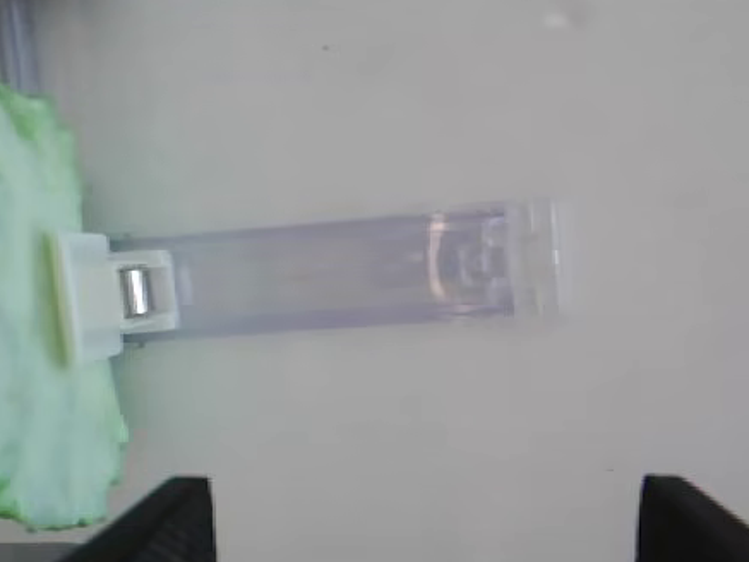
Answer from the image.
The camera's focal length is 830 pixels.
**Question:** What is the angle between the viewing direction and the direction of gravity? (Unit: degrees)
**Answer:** 11°.

